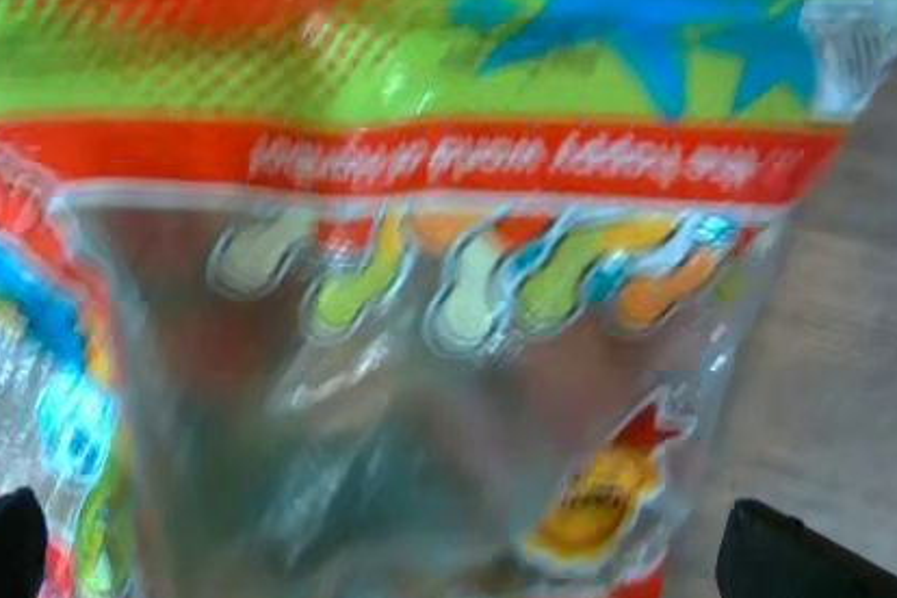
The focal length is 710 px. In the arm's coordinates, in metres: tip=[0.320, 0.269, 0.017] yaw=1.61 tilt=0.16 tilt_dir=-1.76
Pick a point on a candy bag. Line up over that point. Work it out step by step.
Candy bag: pixel (410, 297)
Spot straight below the gripper: (397, 455)
Gap right in the image ≈ 0.001 m
Gap up in the image ≈ 0.026 m
Image right, in the arm's axes = (cos(yaw), sin(yaw)) = (cos(1.61), sin(1.61)) = (-0.039, 0.999)
Image up, in the arm's axes = (-sin(yaw), cos(yaw)) = (-0.999, -0.039)
Move = gap right × image right + gap up × image up = 0.001 × (-0.039, 0.999) + 0.026 × (-0.999, -0.039) = (-0.026, 0.000) m
New position = tip + move = (0.320, 0.269) + (-0.026, 0.000) = (0.294, 0.269) m
Length of the move = √((-0.026)² + 0.000²) = 0.026 m
Lined up to begin with (within 0.02 m)? 0.026 ≥ 0.02, so no
